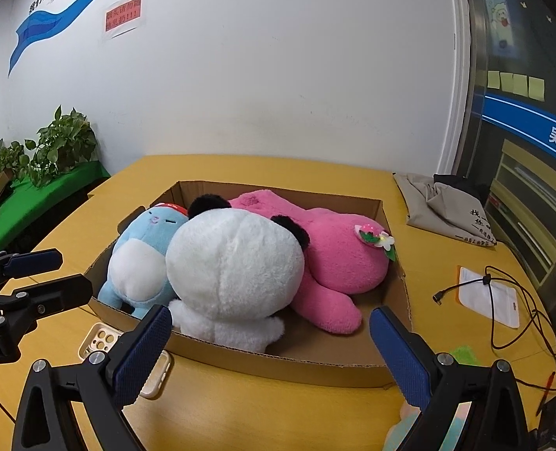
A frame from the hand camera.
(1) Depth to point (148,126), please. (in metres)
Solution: 0.887
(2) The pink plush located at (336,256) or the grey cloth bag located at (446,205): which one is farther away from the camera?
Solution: grey cloth bag
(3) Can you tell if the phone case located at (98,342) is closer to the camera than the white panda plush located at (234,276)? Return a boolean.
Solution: False
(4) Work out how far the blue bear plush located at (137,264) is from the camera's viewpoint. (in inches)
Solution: 10.2
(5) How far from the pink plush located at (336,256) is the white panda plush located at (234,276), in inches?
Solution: 5.6
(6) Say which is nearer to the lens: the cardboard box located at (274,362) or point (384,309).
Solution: point (384,309)
